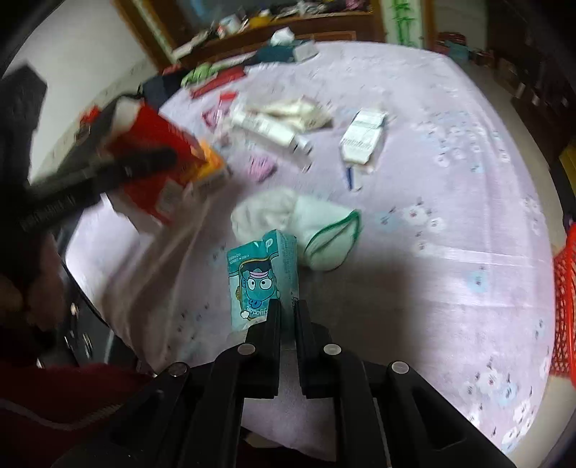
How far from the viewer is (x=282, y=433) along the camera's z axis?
0.400 feet

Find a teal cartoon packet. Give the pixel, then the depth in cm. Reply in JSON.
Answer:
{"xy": [261, 274], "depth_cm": 12.8}

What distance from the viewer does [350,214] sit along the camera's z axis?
0.162 m

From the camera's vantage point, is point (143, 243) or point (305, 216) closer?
point (305, 216)

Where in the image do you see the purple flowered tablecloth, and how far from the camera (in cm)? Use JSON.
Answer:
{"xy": [432, 252], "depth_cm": 15.3}

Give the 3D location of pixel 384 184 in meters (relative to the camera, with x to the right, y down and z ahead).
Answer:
(0.099, -0.063, 0.194)

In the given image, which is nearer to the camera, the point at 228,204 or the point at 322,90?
the point at 228,204

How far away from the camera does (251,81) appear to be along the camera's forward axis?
16.30 inches

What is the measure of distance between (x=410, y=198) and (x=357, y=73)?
338 mm

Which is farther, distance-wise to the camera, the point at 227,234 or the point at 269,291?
the point at 227,234

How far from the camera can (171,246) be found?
233 millimetres

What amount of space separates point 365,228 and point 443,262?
0.075 metres

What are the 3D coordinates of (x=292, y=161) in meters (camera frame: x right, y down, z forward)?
(0.009, -0.094, 0.225)

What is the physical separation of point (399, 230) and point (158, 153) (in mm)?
189

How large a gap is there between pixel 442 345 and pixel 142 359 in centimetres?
27.4

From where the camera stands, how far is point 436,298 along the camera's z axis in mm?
137

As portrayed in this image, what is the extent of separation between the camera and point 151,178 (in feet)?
0.369

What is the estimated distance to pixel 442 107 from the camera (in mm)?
226

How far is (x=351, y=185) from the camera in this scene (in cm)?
20.5
